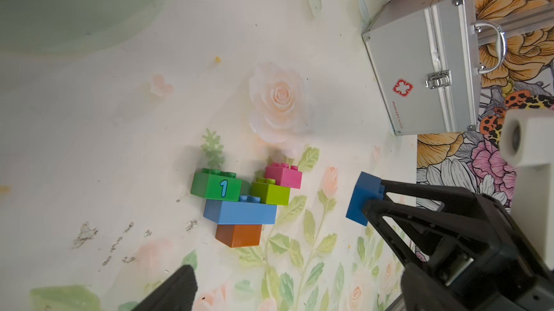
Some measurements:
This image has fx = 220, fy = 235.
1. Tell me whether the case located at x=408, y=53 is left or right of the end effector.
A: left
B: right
B
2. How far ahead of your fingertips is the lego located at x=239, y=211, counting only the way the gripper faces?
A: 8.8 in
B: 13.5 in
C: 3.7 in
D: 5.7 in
C
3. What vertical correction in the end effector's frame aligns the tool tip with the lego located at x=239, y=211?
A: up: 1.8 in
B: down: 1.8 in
B
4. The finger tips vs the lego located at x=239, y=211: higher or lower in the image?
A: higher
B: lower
B
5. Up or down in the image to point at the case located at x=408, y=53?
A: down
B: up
B
